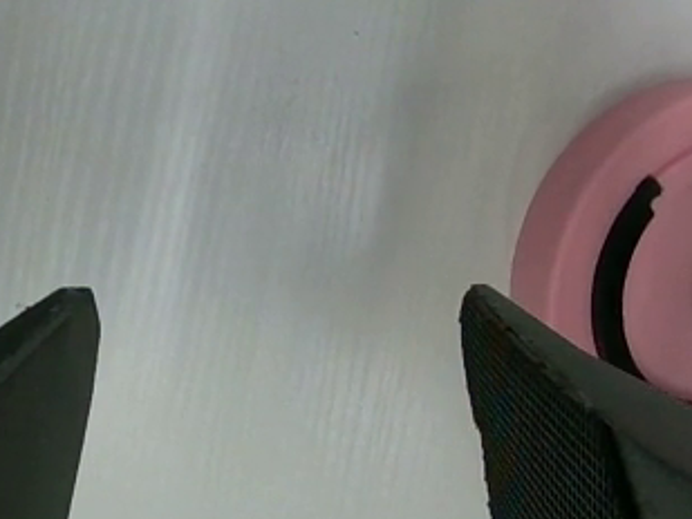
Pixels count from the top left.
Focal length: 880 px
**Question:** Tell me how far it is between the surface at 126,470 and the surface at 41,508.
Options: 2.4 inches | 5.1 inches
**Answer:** 5.1 inches

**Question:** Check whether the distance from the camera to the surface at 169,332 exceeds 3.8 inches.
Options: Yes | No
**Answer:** Yes

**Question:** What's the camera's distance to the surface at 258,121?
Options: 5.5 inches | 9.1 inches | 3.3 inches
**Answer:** 9.1 inches

